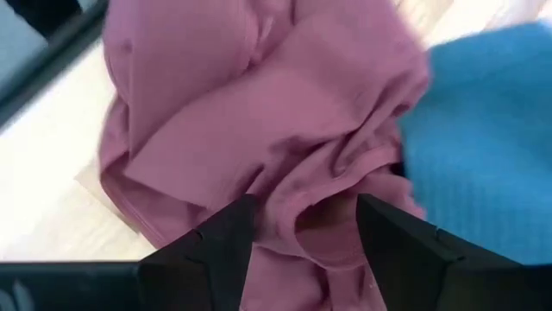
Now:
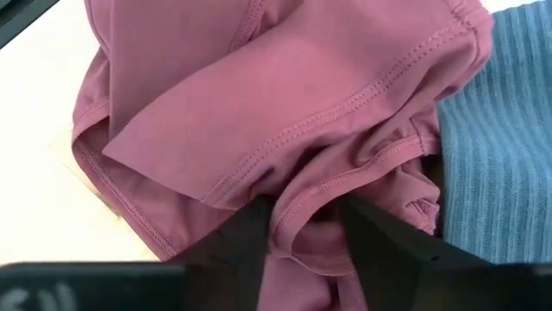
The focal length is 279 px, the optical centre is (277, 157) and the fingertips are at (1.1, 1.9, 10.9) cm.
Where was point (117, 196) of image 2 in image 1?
[135, 215]
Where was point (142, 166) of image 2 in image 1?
[155, 181]
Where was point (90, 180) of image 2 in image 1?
[114, 205]
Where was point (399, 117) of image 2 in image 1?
[365, 130]
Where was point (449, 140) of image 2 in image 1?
[413, 150]
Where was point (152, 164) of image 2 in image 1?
[163, 179]
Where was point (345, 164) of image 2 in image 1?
[326, 173]
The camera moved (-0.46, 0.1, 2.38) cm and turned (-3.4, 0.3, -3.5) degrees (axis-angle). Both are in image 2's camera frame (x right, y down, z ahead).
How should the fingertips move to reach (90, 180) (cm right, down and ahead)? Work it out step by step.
Match in image 1: (114, 205)
Lens distortion: small
With the camera's turn undone = (114, 205) rotated by (3.4, -0.3, 3.5) degrees = (111, 178)
Parallax in x = 111 − 90 = 21 px
Pixels from centre = 111 − 277 = -166 px
Depth = (focal length × move right − pixels from centre × move ahead) ÷ parallax = (279 × (-0.46) − (-166) × 2.38) ÷ 21 = (-128.34 − (-395.08)) ÷ 21 = 266.74 ÷ 21 = 12.7 cm
Right of the camera = (x − centre x) × depth ÷ focal length = (90 − 277) × 12.7 ÷ 279 = -8.5 cm
Down from the camera = (y − centre y) × depth ÷ focal length = (180 − 157) × 12.7 ÷ 279 = 1.0 cm
Offset = (right, down, depth) − fingertips = (-8.5, 1.0, 12.7) − (1.1, 1.9, 10.9) = (-9.6, -0.9, 1.8) cm
Is that point where the fingertips would close? no
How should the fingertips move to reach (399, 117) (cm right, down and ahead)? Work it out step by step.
Match in image 1: (365, 130)
Lens distortion: small
With the camera's turn undone = (365, 130) rotated by (3.4, -0.3, 3.5) degrees = (366, 119)
Parallax in x = 366 − 399 = -33 px
Pixels from centre = 366 − 277 = 89 px
Depth = (focal length × move right − pixels from centre × move ahead) ÷ parallax = (279 × (-0.46) − 89 × 2.38) ÷ (-33) = (-128.34 − 211.82) ÷ (-33) = -340.16 ÷ (-33) = 10.3 cm
Right of the camera = (x − centre x) × depth ÷ focal length = (399 − 277) × 10.3 ÷ 279 = 4.5 cm
Down from the camera = (y − centre y) × depth ÷ focal length = (117 − 157) × 10.3 ÷ 279 = -1.5 cm
Offset = (right, down, depth) − fingertips = (4.5, -1.5, 10.3) − (1.1, 1.9, 10.9) = (3.4, -3.4, -0.6) cm
Is that point where the fingertips would close? no
